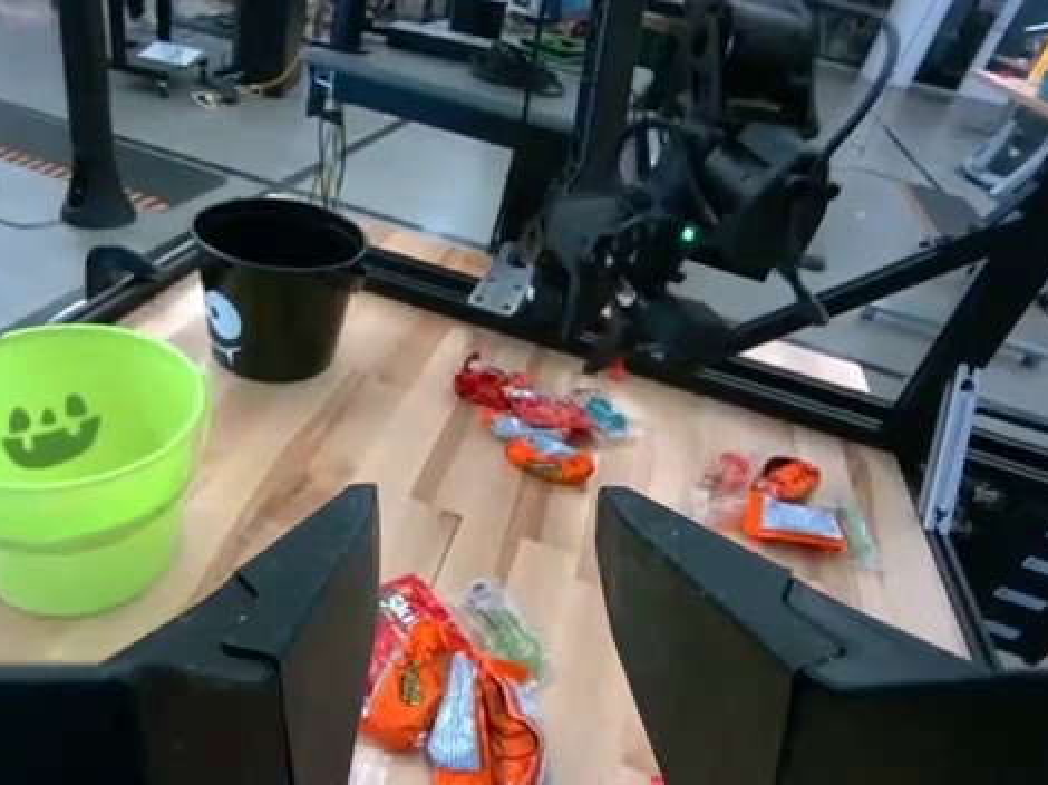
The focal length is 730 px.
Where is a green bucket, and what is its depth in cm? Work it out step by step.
Location: (50, 438)
Opposite edges: (7, 601), (78, 326)
Size in the image = √((78 - 7)² + (601 - 326)²) = 284 px
Physical size ≈ 16.2 cm
Depth = focal length · physical size / size in the image = 730 · 16.2 / 284 = 41.6 cm
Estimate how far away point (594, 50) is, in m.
0.64
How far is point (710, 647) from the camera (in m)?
0.07
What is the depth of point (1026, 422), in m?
0.77
